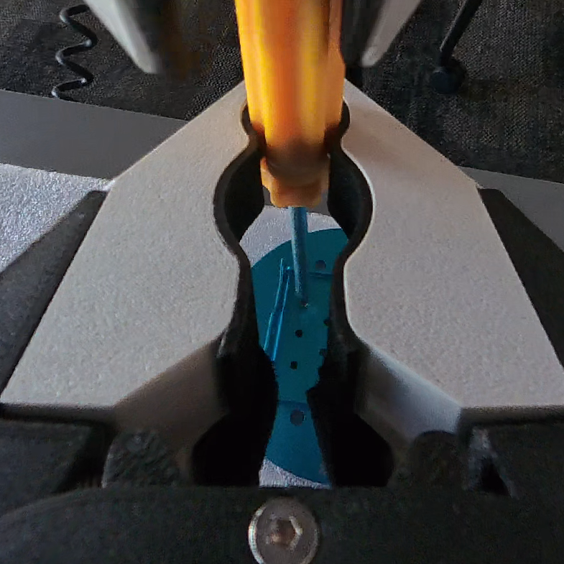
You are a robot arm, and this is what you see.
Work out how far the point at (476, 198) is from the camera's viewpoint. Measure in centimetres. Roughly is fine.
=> About 9 centimetres
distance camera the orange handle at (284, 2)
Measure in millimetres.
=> About 73 millimetres
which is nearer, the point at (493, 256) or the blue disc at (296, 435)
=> The point at (493, 256)
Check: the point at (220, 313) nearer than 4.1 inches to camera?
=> Yes
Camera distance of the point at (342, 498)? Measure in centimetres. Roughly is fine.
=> About 6 centimetres
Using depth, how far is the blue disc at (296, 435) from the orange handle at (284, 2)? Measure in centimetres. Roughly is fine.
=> About 14 centimetres
